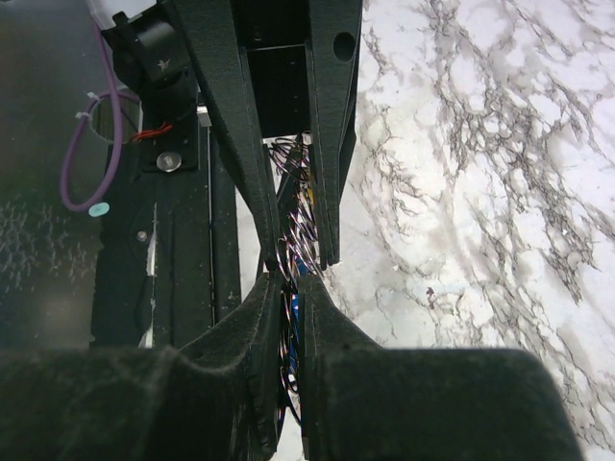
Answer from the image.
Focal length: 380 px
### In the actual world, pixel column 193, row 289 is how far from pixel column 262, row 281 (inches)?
12.0 in.

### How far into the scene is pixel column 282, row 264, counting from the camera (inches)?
5.8 in.

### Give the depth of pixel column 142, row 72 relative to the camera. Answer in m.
0.395 m.

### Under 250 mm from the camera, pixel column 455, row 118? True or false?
False.

